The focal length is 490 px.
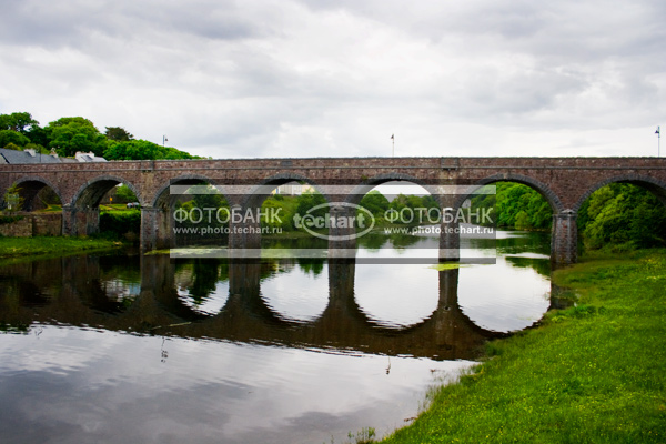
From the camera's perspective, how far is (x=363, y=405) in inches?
458

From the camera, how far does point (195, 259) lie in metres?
41.8

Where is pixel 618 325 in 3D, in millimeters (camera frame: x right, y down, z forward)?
(8857, 3216, 15227)

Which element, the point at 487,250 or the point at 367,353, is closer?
the point at 367,353

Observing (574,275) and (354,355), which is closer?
(354,355)

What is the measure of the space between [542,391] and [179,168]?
40676mm

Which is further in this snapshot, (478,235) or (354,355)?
(478,235)

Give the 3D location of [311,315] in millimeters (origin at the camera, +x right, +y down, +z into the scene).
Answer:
(-928, 4023, 21078)

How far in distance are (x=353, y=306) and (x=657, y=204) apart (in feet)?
104

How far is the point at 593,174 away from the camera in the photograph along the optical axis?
127ft

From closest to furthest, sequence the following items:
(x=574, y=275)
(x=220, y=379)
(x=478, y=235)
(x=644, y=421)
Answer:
(x=644, y=421), (x=220, y=379), (x=574, y=275), (x=478, y=235)

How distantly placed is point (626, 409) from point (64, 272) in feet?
106

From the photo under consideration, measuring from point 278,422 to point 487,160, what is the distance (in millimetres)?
32919

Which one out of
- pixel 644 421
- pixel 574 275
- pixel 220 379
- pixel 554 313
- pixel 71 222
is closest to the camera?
pixel 644 421

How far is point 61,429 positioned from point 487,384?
9548 millimetres

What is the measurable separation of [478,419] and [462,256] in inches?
1375

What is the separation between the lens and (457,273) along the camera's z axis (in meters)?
33.3

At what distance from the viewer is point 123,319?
66.1 feet

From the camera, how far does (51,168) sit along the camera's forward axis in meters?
49.2

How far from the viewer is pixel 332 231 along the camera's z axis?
41844 millimetres

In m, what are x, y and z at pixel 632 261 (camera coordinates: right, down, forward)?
(20.62, 2.72, 33.88)

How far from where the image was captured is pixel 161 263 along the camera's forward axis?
3816 centimetres

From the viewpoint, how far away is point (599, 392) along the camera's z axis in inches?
388
